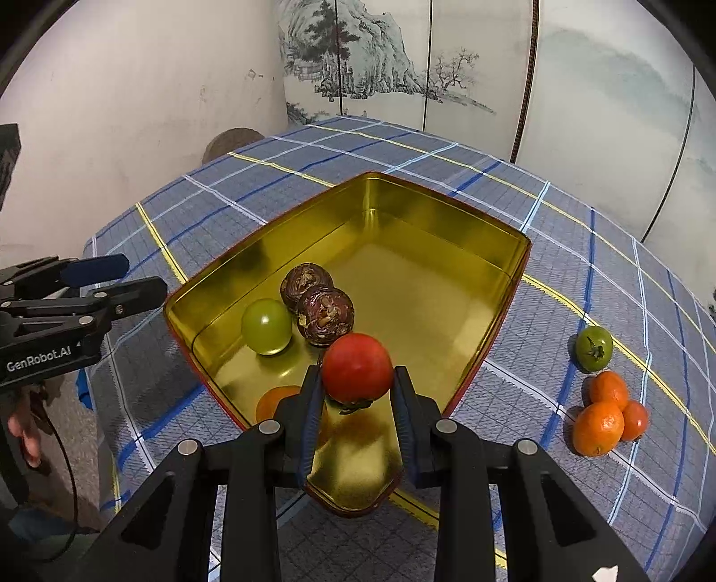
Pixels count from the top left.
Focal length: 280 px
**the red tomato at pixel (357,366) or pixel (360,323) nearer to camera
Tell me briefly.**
The closer one is the red tomato at pixel (357,366).

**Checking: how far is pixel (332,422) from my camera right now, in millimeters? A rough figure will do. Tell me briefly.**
It's roughly 156 mm from the lens.

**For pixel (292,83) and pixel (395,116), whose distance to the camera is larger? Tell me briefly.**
Pixel (292,83) is further away.

